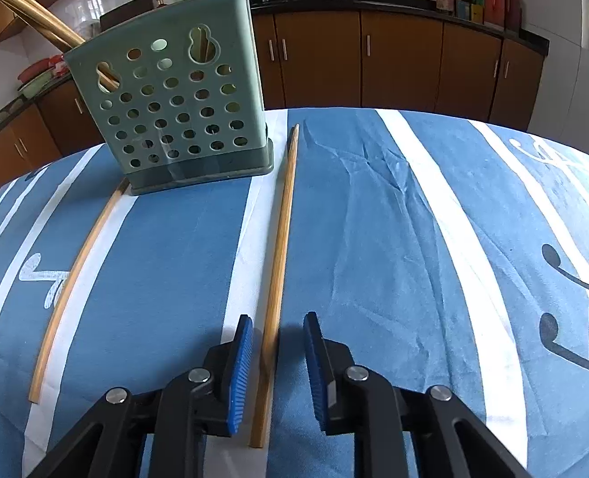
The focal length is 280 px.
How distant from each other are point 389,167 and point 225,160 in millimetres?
133

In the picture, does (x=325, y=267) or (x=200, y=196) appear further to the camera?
(x=200, y=196)

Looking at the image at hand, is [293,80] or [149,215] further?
[293,80]

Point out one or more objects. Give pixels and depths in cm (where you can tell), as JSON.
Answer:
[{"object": "green perforated utensil holder", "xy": [185, 106], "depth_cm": 16.6}, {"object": "counter", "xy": [398, 2]}, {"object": "loose chopstick", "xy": [279, 249], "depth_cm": 16.0}]

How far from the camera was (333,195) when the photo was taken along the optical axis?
0.194 metres

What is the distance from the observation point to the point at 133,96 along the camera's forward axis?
0.150 metres

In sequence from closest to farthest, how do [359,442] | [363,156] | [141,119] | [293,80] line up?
1. [359,442]
2. [141,119]
3. [363,156]
4. [293,80]

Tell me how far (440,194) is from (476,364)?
0.130 meters

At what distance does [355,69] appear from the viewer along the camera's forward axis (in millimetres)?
1119

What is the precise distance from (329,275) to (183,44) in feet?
0.547

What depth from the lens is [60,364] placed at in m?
0.114

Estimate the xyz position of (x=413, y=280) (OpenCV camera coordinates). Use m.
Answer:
(0.067, 0.022, 0.144)

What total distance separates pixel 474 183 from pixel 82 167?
0.445m

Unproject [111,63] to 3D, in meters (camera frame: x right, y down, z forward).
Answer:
(-0.118, -0.120, 0.125)

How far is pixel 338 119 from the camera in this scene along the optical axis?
27.6cm

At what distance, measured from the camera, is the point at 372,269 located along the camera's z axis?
151 millimetres

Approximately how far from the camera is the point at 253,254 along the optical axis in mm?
164

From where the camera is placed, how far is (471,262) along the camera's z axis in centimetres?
14.8
